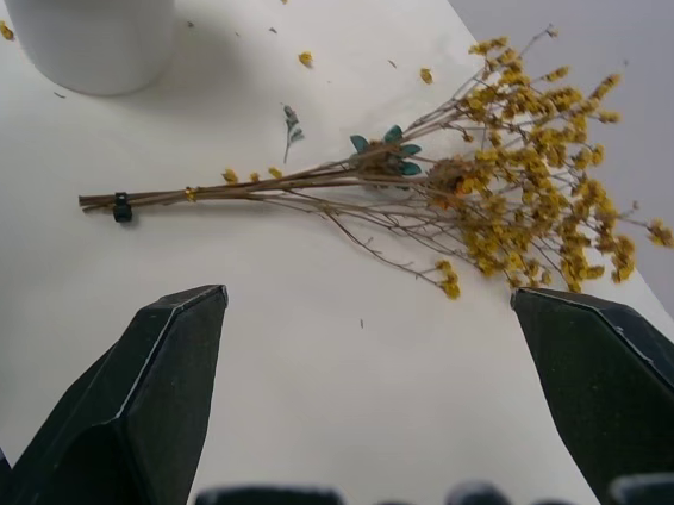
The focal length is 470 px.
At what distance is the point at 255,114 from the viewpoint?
0.957ft

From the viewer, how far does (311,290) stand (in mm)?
268

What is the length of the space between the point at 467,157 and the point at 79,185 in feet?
0.84

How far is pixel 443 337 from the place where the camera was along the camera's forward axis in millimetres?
293

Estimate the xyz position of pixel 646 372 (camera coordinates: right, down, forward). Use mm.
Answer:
(43, 17, 65)

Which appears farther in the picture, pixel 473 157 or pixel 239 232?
pixel 473 157

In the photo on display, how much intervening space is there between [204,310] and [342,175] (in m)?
0.21

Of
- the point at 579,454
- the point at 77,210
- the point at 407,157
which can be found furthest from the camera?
the point at 407,157

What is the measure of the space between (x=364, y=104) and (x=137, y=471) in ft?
0.99

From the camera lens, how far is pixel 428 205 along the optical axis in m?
0.31

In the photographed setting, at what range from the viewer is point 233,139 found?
280 mm

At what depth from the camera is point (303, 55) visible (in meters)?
0.32

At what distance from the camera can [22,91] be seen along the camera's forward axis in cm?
24.1

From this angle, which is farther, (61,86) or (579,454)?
(61,86)

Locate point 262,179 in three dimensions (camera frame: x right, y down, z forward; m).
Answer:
(-0.044, -0.043, 0.280)

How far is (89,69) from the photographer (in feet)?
0.78

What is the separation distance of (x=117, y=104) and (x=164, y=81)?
0.104 feet

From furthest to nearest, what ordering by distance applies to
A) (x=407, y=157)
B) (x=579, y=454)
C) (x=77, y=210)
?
(x=407, y=157) → (x=77, y=210) → (x=579, y=454)

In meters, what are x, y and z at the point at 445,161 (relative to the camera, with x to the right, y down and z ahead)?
(0.077, -0.064, 0.333)

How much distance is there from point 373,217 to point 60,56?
190mm

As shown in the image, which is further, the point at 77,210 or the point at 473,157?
the point at 473,157

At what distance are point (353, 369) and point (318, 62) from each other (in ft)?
0.69

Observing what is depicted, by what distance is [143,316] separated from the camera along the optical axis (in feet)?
0.25
